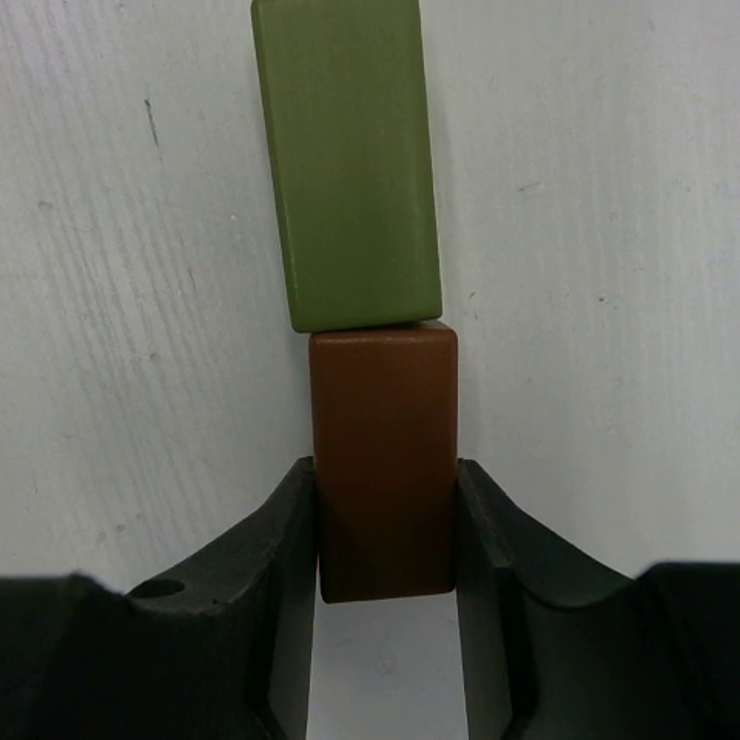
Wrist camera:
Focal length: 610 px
Where does the olive-green wooden slab sit laterally compared with the fingertips? (Unit: meters) Number only. Positive means left.
0.007
Where does the dark-brown rectangular wooden block sit laterally compared with the fingertips? (Unit: meters) Number only. Count left as positive.
0.001
